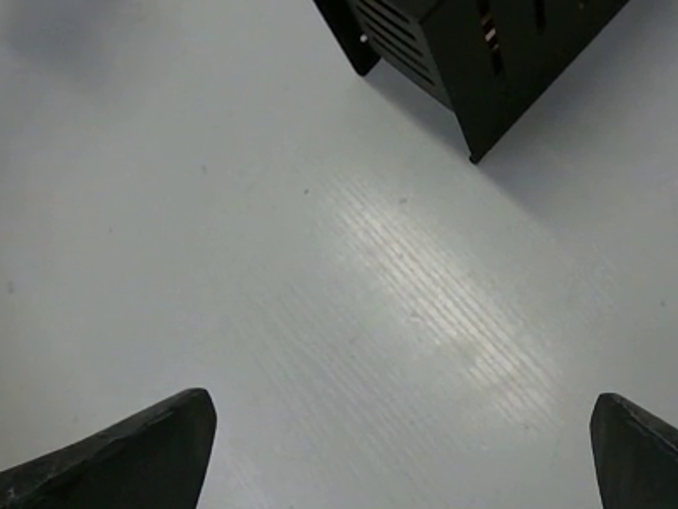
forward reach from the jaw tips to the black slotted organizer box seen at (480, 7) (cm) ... 21.5
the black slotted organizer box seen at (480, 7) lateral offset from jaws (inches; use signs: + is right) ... 1.1
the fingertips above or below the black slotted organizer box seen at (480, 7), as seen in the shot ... below
